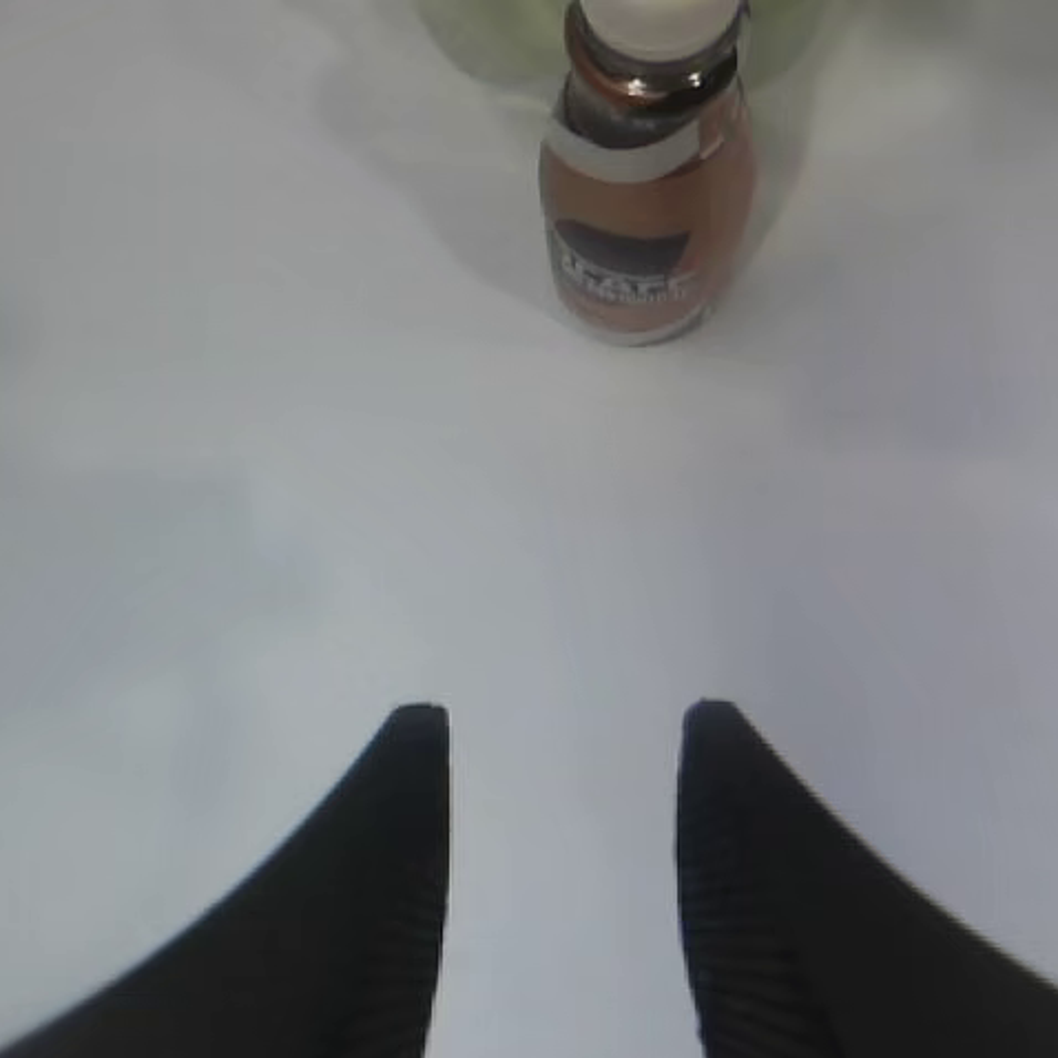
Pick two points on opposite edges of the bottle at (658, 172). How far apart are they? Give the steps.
True span ≈ 5.5 cm
Edges: (541, 172), (755, 172)
Span in the image = 755 - 541 = 214 px
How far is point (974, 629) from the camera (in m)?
0.335
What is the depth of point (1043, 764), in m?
0.328
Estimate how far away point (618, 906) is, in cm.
33.0
